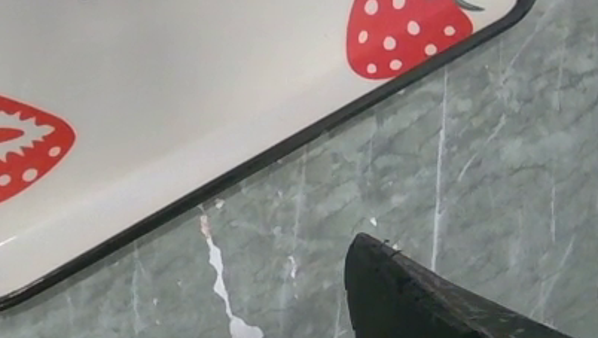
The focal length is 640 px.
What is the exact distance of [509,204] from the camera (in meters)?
0.367

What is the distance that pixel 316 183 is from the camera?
31.5cm

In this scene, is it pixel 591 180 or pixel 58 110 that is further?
pixel 591 180

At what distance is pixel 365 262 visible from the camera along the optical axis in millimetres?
136

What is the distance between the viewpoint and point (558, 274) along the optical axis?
382 mm

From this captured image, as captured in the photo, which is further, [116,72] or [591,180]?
[591,180]

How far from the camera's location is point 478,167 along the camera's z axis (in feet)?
1.174

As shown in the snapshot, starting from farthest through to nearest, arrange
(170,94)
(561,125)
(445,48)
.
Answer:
(561,125), (445,48), (170,94)

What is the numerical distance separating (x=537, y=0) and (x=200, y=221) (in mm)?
227

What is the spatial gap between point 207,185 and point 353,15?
0.371 ft

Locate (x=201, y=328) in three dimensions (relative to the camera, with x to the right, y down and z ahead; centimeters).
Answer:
(-4.5, 7.2, 28.9)

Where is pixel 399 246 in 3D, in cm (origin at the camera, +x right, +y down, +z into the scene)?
(4.8, 3.9, 33.5)

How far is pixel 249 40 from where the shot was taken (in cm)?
29.8

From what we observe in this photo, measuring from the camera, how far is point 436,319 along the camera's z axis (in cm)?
9.9

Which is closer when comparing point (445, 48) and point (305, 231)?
point (305, 231)

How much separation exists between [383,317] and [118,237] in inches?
6.32

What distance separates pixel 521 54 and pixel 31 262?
277mm

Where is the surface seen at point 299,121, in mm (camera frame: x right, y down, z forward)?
(-1, -23, 310)

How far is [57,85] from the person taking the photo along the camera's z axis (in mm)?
257

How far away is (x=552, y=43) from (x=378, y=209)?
14.3 cm

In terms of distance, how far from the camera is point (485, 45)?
36.1 centimetres

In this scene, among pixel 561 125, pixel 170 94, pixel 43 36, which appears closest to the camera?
pixel 43 36

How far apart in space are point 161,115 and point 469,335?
0.690 feet
